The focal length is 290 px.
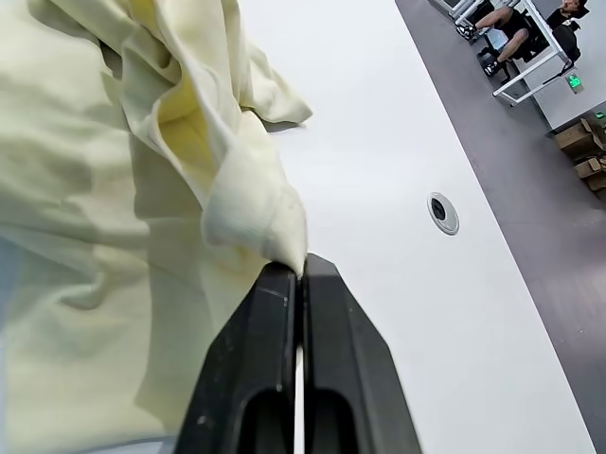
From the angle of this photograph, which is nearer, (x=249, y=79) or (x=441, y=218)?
(x=249, y=79)

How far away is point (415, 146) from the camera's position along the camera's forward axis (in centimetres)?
38.4

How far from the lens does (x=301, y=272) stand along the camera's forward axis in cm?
8.4

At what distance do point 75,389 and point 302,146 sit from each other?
228 millimetres

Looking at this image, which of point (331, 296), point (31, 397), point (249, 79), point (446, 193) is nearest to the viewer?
point (331, 296)

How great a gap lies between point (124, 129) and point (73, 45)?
0.063 meters

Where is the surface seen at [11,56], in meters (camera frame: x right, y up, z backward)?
(-0.155, 0.099, -0.147)

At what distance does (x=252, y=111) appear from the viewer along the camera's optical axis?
24.0cm

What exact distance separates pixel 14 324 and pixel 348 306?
0.466 feet

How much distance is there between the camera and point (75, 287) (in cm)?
13.3

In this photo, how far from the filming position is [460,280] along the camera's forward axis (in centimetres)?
32.1

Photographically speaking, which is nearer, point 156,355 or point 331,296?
point 331,296

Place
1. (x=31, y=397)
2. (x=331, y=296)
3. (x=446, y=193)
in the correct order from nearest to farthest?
1. (x=331, y=296)
2. (x=31, y=397)
3. (x=446, y=193)

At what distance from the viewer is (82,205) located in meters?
0.143

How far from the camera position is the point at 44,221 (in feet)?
0.435

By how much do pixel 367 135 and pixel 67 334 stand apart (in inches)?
12.54

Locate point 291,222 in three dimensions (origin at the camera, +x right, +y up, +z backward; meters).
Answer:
(-0.003, 0.006, -0.086)

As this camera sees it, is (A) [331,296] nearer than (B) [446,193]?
Yes

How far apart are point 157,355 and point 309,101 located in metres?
0.264

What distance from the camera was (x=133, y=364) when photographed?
0.441 ft

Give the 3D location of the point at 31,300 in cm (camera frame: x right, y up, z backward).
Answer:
(-11.9, -2.5, -12.5)

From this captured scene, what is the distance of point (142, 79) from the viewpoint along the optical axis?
18.1cm
